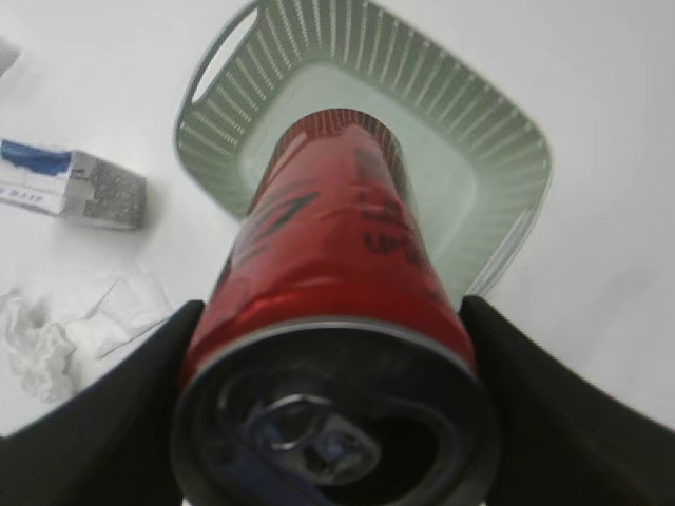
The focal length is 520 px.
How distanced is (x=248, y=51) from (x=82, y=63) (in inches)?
6.18

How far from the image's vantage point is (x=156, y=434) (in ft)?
0.272

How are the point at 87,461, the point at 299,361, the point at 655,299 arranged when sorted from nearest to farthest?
the point at 87,461 → the point at 299,361 → the point at 655,299

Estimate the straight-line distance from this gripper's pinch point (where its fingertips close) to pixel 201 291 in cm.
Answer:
29.4

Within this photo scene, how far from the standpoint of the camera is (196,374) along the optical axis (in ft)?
0.271

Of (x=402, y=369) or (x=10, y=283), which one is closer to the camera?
(x=402, y=369)

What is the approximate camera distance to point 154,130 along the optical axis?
1.310 ft

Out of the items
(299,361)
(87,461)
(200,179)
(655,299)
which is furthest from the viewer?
(655,299)

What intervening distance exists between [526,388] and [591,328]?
350 millimetres

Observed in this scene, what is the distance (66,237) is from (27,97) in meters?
0.113

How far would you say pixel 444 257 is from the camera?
38.4 centimetres

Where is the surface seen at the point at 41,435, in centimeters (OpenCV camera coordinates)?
(-4.0, 2.7, 6.9)

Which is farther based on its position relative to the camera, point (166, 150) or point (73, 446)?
point (166, 150)

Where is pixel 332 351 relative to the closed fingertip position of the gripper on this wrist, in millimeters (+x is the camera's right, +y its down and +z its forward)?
(0, -7, -38)

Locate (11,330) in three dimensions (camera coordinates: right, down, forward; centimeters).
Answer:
(-24.5, 7.2, 38.9)

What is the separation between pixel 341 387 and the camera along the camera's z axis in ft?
0.280

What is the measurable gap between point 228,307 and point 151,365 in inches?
0.65

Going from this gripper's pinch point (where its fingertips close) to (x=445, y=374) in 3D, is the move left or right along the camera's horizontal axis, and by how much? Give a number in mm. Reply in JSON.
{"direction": "right", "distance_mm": 18}

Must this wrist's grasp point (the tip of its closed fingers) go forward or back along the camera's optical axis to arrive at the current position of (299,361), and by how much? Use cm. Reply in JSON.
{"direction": "back", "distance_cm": 3.8}

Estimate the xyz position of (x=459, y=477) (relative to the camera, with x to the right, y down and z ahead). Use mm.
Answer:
(21, 43, 91)

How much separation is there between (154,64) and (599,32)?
1.117 feet

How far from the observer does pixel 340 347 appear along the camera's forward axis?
0.271 feet

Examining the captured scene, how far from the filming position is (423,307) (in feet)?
0.284

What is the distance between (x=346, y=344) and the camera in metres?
0.082

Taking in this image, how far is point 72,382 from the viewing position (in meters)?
0.393

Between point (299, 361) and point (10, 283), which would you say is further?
point (10, 283)

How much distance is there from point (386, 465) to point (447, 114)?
0.312 meters
